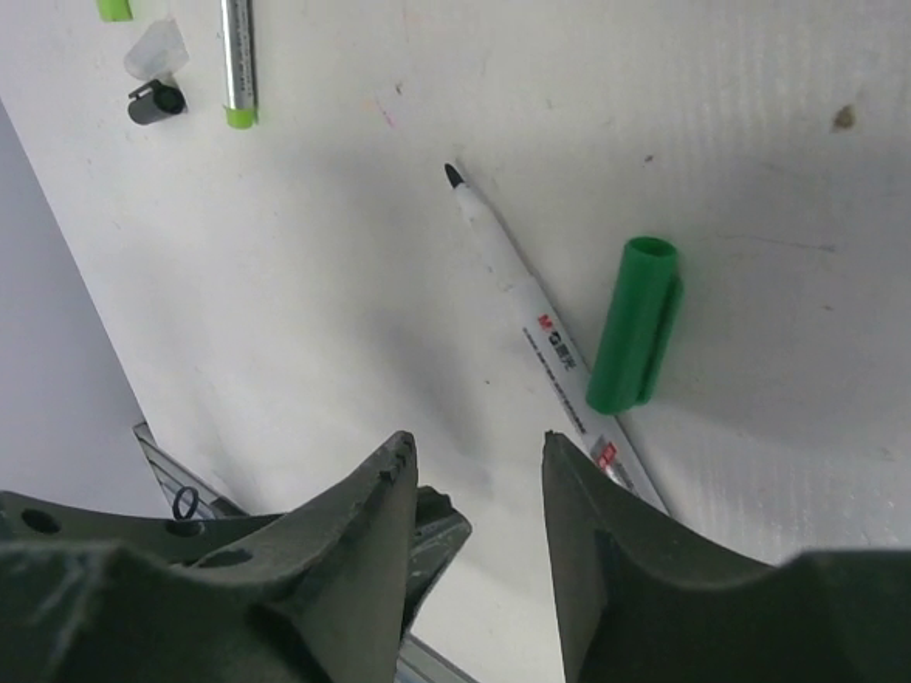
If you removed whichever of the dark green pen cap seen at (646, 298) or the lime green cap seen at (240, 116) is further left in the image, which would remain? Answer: the dark green pen cap
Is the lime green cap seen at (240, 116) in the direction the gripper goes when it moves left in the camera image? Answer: yes
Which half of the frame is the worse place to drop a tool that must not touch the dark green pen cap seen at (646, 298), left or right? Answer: right
